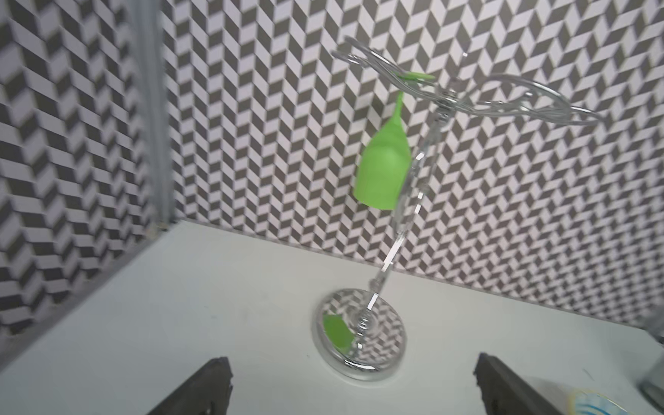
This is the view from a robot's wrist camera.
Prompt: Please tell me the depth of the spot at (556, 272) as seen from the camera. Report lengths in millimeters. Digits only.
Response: 545

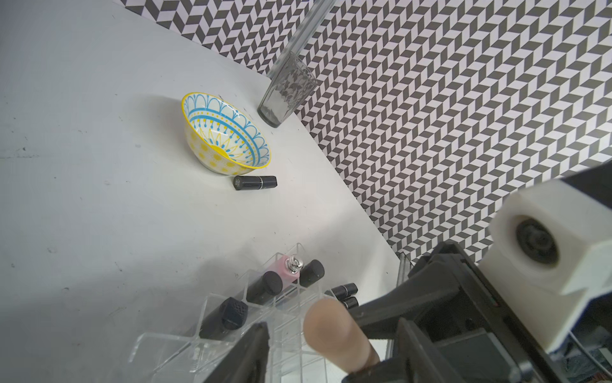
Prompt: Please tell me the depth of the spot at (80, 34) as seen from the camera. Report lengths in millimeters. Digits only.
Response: 271

